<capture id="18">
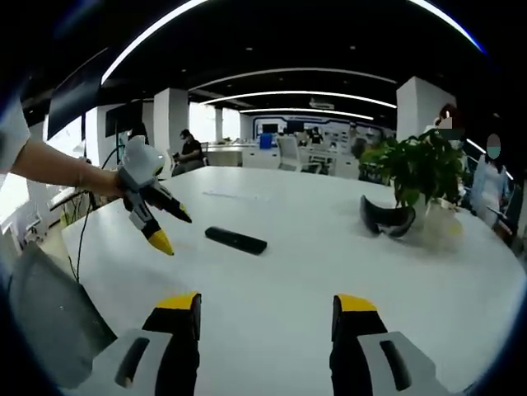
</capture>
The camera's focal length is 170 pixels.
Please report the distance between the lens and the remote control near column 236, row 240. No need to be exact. About 0.36 metres.
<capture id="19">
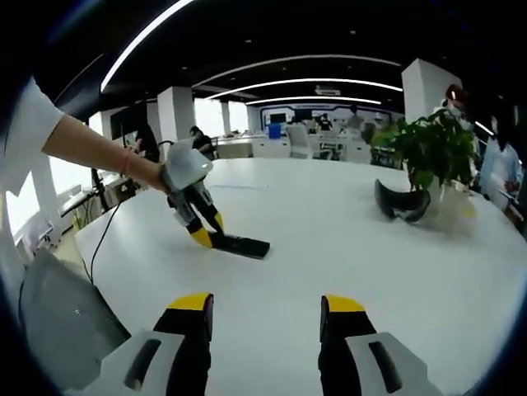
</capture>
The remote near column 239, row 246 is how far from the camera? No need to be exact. About 0.32 metres.
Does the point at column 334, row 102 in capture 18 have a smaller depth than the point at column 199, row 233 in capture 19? No.
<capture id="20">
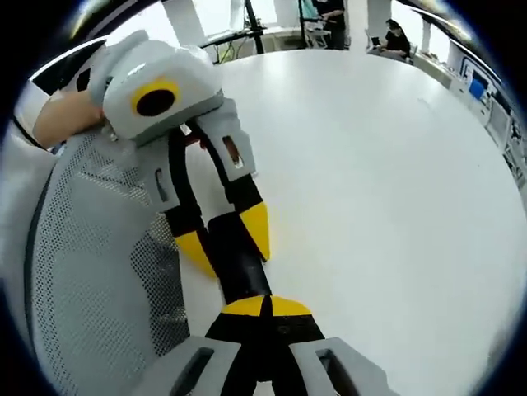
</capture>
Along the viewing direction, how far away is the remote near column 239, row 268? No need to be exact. About 0.13 metres.
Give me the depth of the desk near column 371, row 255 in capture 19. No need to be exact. About 0.27 metres.
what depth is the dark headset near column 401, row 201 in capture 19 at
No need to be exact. About 0.37 metres.
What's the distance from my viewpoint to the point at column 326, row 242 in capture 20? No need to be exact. About 0.14 metres.
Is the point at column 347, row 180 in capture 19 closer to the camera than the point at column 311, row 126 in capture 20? No.
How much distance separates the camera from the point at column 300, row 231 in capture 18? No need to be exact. About 0.42 metres.
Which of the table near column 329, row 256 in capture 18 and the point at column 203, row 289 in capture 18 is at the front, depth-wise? The point at column 203, row 289 in capture 18.
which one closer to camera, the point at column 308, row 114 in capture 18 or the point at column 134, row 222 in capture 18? The point at column 134, row 222 in capture 18.
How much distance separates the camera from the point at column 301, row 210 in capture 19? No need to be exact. About 0.45 metres.
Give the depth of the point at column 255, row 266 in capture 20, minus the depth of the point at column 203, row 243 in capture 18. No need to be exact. -0.23 metres.
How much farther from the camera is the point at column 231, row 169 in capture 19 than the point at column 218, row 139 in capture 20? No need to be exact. 0.82 metres.
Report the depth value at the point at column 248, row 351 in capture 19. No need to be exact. About 0.15 metres.
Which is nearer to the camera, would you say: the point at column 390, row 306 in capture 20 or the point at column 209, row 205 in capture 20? The point at column 390, row 306 in capture 20.
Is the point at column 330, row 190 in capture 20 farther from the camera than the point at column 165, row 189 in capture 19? No.
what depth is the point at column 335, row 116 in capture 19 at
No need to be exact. About 4.77 metres.
